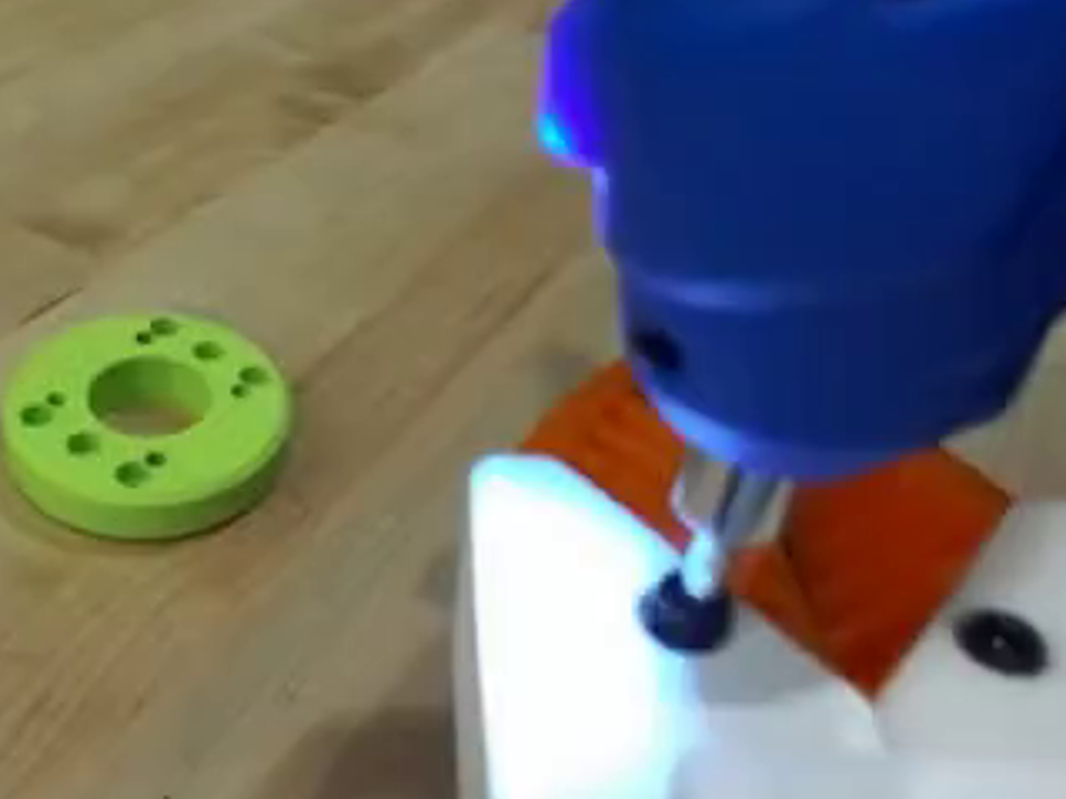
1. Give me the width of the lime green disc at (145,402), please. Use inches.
3.4 in
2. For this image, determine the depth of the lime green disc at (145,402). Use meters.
0.398 m
